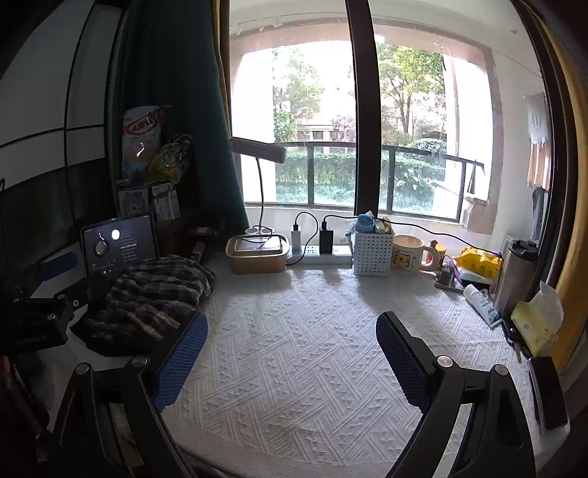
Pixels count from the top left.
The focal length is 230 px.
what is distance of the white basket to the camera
About 52.9 cm
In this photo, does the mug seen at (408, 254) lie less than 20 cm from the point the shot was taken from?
No
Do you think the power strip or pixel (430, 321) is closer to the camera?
Pixel (430, 321)
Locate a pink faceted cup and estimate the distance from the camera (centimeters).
No pink faceted cup in this image
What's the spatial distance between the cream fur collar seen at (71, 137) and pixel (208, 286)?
Not visible
